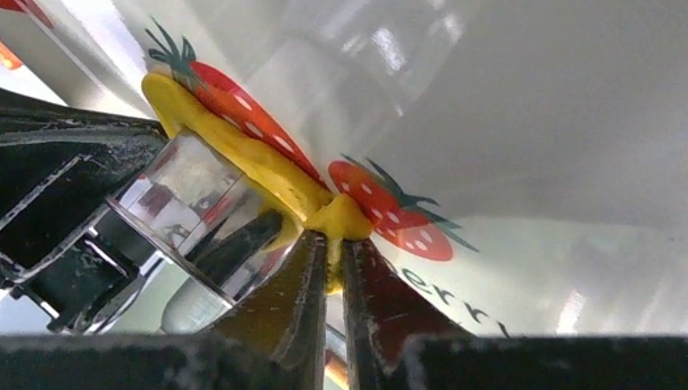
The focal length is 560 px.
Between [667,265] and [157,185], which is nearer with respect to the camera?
[667,265]

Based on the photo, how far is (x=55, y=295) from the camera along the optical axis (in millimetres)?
504

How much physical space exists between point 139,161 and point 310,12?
164 millimetres

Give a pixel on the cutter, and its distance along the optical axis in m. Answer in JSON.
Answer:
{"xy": [187, 198], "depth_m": 0.155}

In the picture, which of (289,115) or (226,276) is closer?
(289,115)

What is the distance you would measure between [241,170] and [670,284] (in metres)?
0.112

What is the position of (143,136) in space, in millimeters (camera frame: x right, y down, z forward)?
(-77, -22, 213)

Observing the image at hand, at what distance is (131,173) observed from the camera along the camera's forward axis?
221 millimetres

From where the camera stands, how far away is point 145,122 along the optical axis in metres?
0.217

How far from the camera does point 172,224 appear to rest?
15.2 cm

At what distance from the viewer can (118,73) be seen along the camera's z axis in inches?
8.05

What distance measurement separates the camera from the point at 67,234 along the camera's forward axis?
0.754 ft

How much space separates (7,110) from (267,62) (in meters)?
0.165

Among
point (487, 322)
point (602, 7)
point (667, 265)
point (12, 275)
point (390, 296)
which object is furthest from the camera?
point (12, 275)

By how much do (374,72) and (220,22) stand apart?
0.037 metres

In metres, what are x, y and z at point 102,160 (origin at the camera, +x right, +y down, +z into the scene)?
(-0.094, -0.014, 0.216)

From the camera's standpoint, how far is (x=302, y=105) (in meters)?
0.103

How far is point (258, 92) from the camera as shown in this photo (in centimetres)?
11.3
